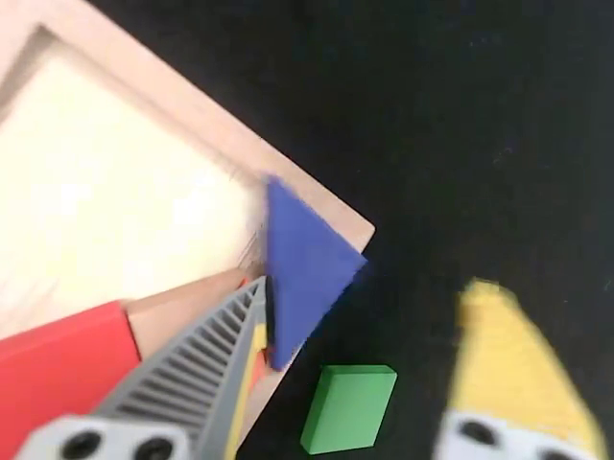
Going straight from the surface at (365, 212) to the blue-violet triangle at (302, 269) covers 5 cm.
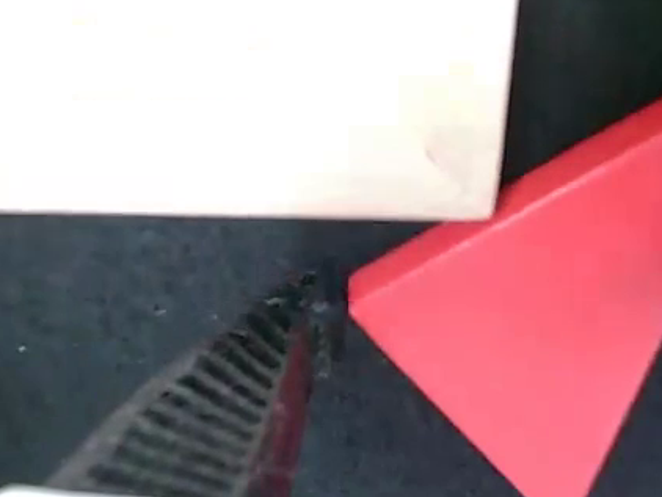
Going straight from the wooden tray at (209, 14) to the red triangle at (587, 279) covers 7 cm.
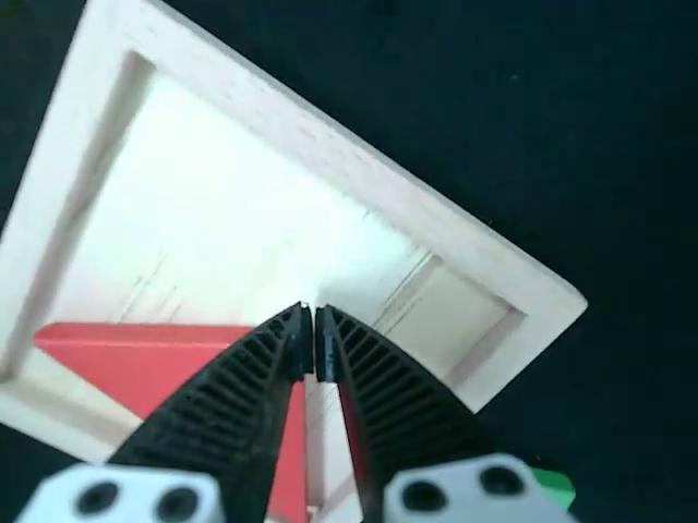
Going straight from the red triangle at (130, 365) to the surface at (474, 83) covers 12 cm.
